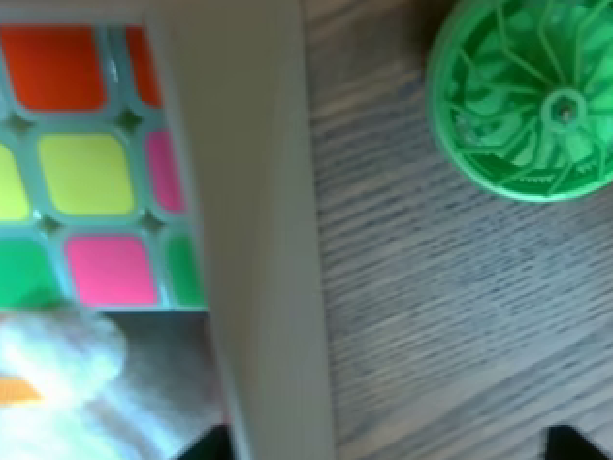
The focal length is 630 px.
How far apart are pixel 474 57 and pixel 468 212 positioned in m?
0.05

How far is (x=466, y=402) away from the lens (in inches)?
7.70

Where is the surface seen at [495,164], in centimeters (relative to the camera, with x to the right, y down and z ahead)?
(4.2, -1.4, 13.4)

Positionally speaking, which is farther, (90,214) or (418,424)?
(418,424)

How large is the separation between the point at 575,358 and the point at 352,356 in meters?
0.07

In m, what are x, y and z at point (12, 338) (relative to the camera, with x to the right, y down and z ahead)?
(-0.058, 0.022, 0.132)

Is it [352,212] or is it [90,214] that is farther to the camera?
[352,212]

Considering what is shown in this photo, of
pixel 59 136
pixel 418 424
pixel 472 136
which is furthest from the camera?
pixel 418 424

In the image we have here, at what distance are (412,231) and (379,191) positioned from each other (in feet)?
0.05

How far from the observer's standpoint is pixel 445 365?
0.19 meters

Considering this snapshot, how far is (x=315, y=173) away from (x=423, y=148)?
0.095 ft

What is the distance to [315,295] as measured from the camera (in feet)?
0.56

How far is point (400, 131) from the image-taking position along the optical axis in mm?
158

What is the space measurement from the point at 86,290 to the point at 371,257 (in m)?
0.08

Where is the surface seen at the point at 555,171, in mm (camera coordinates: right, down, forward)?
(55, -13, 133)

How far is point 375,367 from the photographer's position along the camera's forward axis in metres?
0.19

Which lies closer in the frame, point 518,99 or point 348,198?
point 518,99

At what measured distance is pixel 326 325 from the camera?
0.19m

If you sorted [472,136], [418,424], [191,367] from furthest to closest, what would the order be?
[418,424]
[191,367]
[472,136]

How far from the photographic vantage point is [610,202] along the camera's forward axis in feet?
0.52

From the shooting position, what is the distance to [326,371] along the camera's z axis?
0.621 feet

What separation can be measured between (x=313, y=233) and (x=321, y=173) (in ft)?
0.05

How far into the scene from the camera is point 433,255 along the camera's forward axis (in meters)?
0.17
